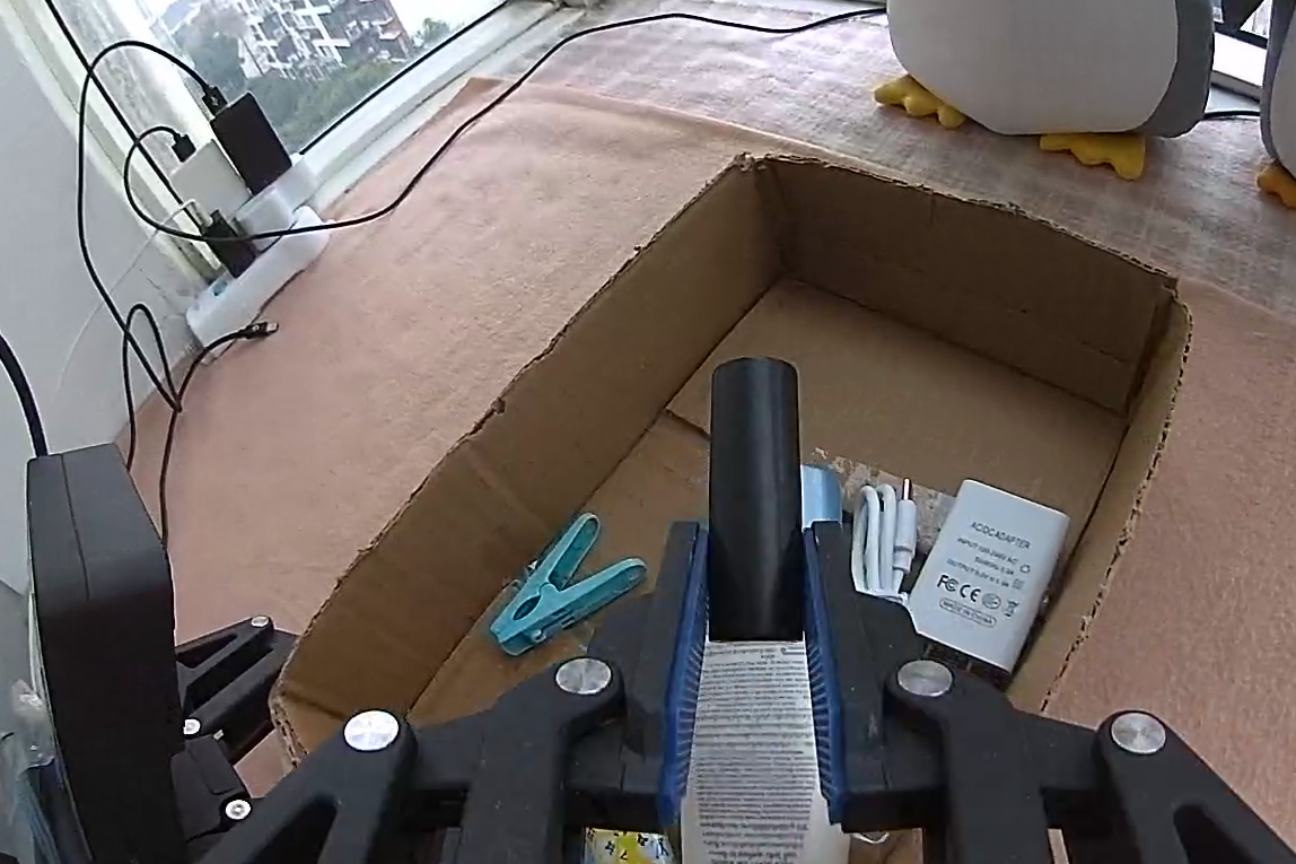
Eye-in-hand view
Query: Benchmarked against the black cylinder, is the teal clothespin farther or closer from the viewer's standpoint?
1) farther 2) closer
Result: 1)
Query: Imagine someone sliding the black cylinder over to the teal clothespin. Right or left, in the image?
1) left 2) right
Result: 1)
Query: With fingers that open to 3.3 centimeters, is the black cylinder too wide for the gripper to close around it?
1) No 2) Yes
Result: 1)
